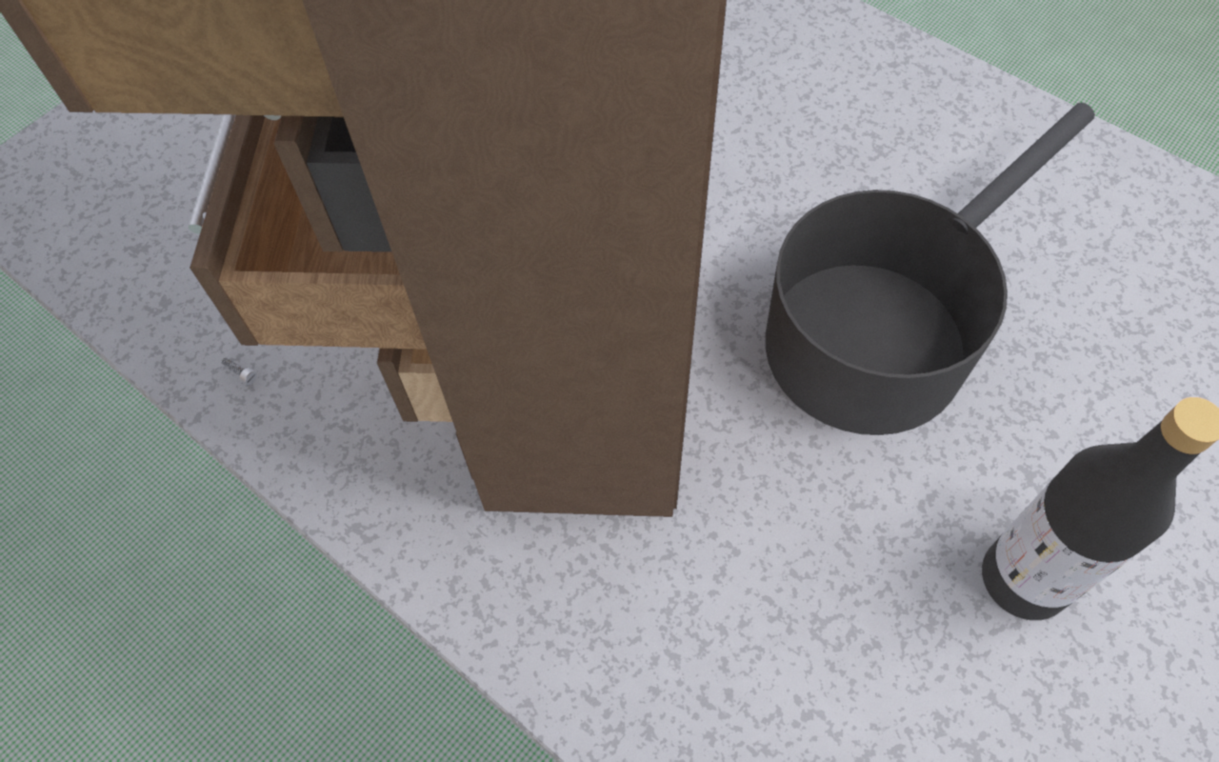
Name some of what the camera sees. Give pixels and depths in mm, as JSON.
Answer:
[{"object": "pot", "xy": [892, 298], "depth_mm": 993}, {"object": "bottle", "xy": [1095, 515], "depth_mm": 673}]

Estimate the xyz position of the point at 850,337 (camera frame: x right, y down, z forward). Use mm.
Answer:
(236, -42, 972)

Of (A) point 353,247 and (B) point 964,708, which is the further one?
(B) point 964,708

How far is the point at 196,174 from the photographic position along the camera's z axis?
109.8 centimetres

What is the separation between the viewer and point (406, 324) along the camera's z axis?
0.669 meters

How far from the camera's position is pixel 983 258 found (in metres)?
0.898

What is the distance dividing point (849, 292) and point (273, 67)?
0.663 m

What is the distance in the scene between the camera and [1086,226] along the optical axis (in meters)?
1.036

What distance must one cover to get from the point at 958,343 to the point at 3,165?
104.8 cm

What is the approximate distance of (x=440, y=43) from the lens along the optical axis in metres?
0.422

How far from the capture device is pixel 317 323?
26.50 inches

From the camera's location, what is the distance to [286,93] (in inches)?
19.15

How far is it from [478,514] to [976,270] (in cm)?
50.8

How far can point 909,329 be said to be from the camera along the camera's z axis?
97.5cm

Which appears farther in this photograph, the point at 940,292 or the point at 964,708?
the point at 940,292

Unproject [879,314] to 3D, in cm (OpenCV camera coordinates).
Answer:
(26.8, -6.6, 98.4)

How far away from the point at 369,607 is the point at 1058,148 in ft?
3.996

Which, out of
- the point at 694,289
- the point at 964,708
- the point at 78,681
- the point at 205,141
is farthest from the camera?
the point at 78,681
